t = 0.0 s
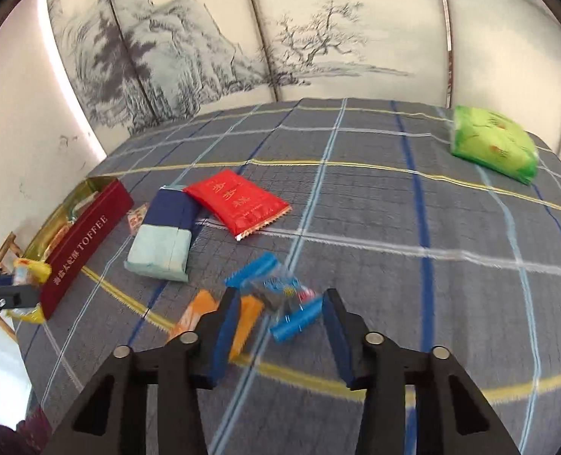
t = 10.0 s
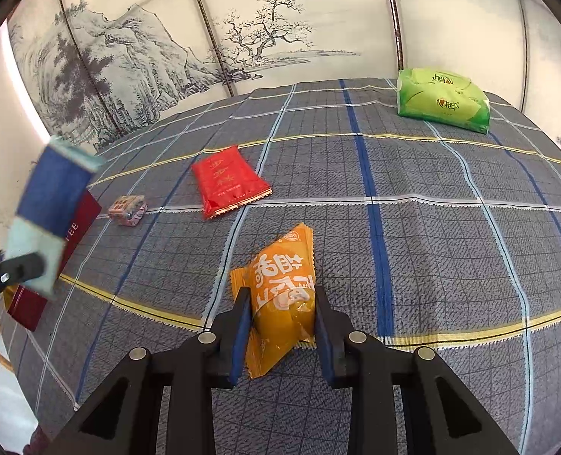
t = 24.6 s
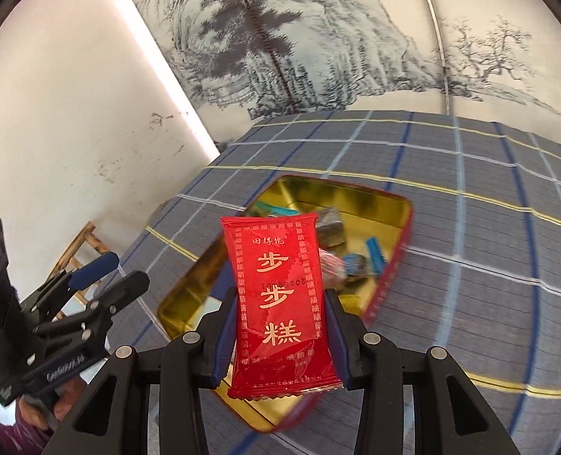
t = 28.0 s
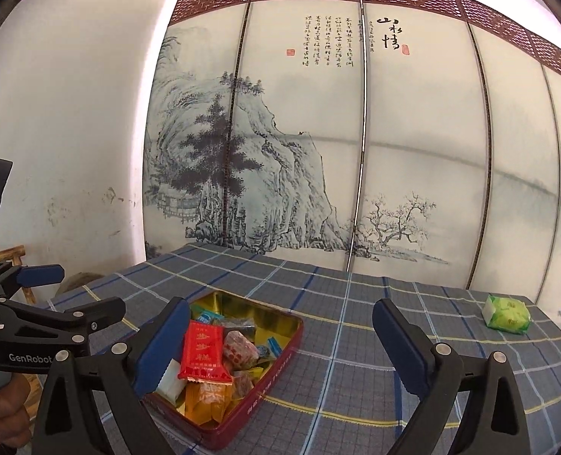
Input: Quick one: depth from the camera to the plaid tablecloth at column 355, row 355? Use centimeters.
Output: 32 cm
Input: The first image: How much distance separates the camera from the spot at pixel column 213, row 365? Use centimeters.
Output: 6 cm
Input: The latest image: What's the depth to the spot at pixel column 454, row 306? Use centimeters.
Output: 46 cm
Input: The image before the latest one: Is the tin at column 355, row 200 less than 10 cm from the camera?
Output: Nope
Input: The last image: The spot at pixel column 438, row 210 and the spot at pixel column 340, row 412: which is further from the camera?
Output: The spot at pixel column 438, row 210
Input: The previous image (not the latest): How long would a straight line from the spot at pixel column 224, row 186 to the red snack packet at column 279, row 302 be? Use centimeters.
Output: 38 cm
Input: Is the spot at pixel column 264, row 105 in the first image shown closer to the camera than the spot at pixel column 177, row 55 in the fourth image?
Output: Yep
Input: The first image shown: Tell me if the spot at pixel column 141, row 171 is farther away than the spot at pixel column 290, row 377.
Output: Yep
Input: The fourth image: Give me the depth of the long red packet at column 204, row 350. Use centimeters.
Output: 26 cm
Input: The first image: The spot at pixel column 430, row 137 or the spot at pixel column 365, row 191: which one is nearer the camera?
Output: The spot at pixel column 365, row 191
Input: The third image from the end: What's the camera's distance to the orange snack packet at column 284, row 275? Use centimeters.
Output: 10 cm
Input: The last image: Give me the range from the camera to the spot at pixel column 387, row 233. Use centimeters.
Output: 75 cm
